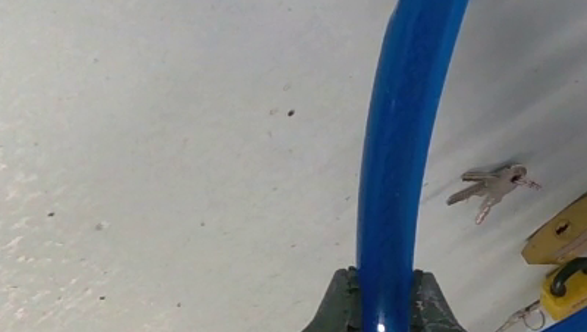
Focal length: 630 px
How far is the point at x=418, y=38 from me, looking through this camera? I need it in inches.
Roughly 4 in from the viewpoint.
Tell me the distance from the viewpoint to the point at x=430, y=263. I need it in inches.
It's about 12 in away.
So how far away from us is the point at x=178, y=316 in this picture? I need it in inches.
9 in from the camera.
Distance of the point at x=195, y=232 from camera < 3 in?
No
